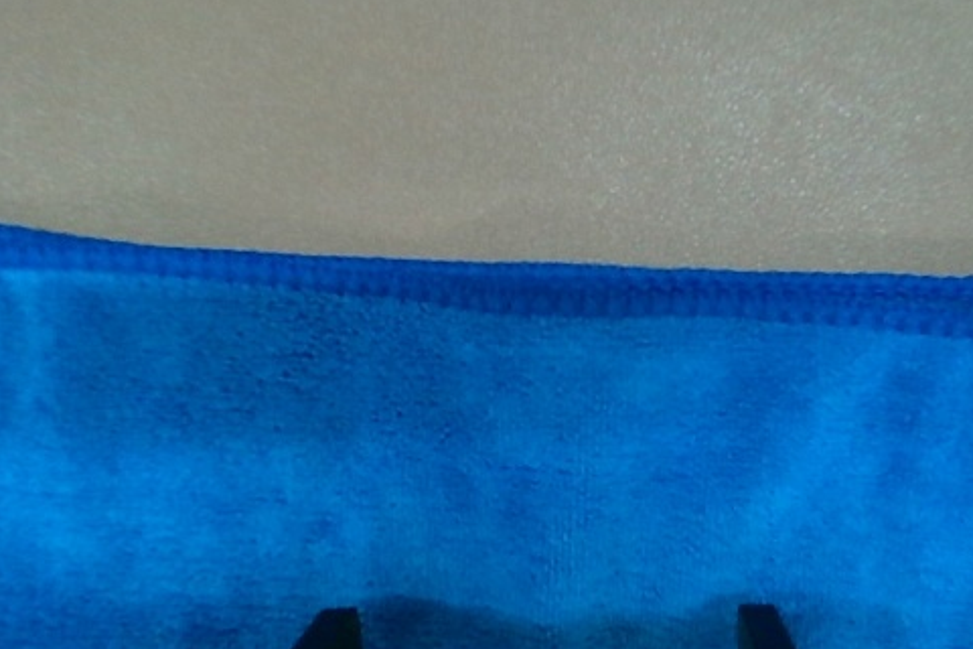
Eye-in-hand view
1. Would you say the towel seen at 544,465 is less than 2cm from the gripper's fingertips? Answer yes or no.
No.
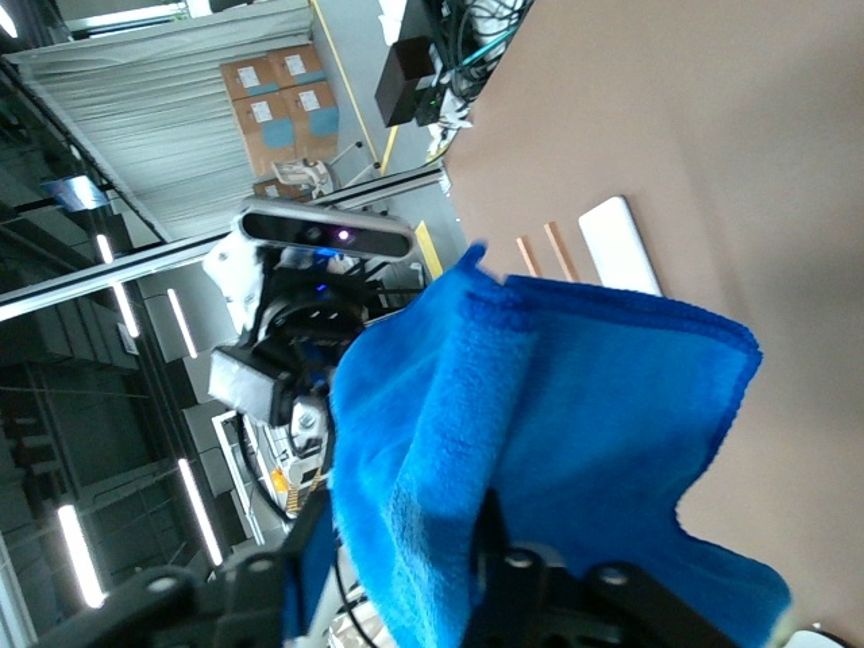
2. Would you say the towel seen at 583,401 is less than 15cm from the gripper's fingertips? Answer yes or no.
Yes.
